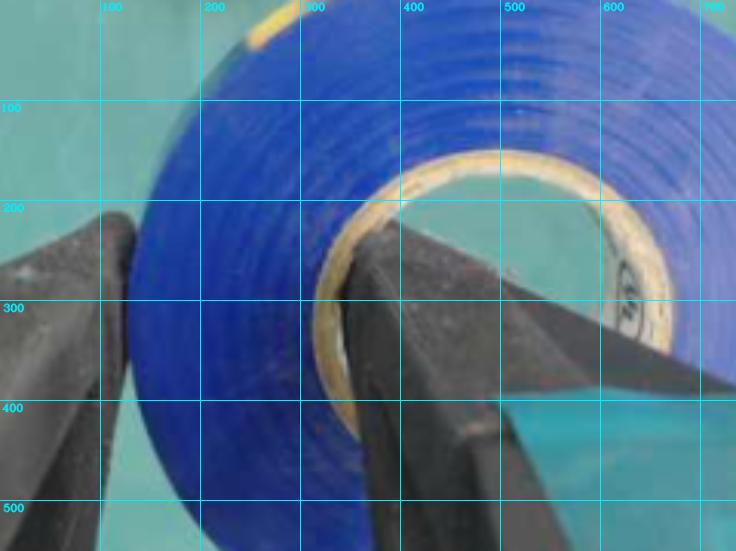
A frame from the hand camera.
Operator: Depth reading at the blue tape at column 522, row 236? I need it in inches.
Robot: 14.8 inches
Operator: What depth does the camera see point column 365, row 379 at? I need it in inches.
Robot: 5.3 inches
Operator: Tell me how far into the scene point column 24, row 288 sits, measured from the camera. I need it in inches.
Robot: 5.1 inches
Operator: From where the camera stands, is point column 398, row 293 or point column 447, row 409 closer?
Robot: Point column 447, row 409
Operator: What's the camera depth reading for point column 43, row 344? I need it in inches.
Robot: 4.5 inches
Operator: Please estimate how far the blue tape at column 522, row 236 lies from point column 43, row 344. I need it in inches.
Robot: 10.6 inches
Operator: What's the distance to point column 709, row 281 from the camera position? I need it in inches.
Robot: 5.8 inches
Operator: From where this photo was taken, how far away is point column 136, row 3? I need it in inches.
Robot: 13.8 inches
